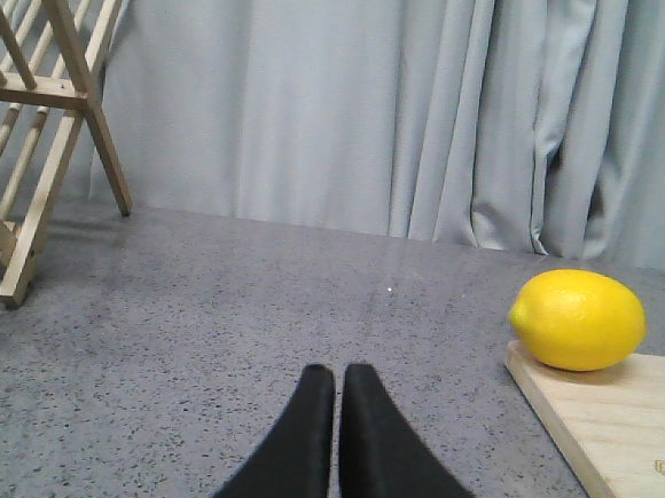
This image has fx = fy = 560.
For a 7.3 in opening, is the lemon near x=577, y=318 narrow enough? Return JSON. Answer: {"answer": true}
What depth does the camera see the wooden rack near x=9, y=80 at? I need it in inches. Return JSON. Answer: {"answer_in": 18.2}
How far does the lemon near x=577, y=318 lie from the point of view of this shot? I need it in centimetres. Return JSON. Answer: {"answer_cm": 34.4}
